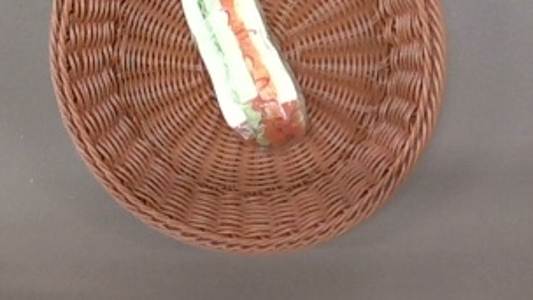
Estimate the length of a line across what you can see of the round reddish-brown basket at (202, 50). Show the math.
True size ≈ 28.7 cm
Endpoints: (51, 50), (444, 50)
Size in the image = 444 − 51 = 393 px
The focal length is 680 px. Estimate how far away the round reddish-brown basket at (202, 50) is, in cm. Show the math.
Depth = focal length × true size / size in the image = 680 × 28.7 / 393 = 49.7 cm
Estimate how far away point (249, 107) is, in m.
0.44
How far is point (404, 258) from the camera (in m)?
0.59
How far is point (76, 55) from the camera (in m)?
0.51
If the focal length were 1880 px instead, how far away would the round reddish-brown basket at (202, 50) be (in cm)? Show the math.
Depth = focal length × true size / size in the image = 1880 × 28.7 / 393 = 137.3 cm
